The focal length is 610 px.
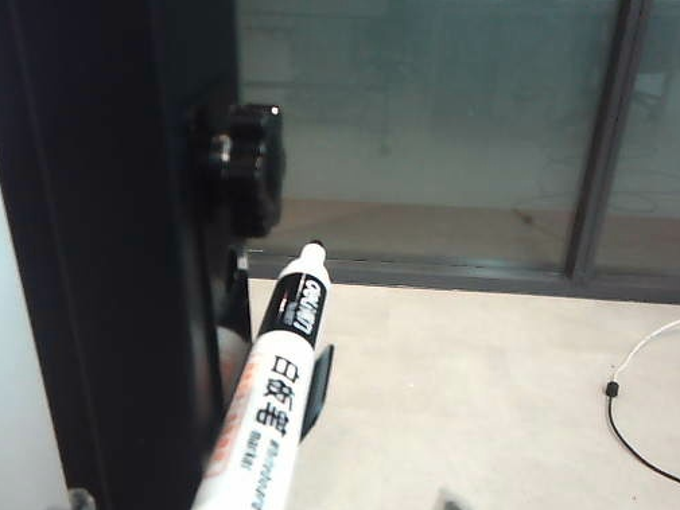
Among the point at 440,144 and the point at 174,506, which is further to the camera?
the point at 440,144

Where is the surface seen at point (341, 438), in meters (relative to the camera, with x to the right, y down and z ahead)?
(0.003, 0.360, 1.194)

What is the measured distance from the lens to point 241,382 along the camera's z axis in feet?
0.383

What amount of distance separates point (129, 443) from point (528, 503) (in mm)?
1120

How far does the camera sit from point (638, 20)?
1342 millimetres

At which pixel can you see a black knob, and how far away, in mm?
(248, 167), 90 mm

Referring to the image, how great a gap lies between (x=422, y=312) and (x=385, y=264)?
160 millimetres

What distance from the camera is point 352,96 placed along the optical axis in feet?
4.757

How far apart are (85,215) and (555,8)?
144.6cm

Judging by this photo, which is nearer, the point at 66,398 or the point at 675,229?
the point at 66,398

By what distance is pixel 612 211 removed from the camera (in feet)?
5.076

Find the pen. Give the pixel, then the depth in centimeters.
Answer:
(261,440), 10.3 centimeters

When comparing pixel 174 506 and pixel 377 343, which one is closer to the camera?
pixel 174 506

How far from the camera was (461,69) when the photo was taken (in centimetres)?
141.1

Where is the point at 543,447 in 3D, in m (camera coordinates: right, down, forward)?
(0.399, 0.378, 1.205)

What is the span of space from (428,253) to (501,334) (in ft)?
0.906

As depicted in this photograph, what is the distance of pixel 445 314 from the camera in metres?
1.606

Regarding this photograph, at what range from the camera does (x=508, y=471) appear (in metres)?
1.146

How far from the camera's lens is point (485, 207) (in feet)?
5.110
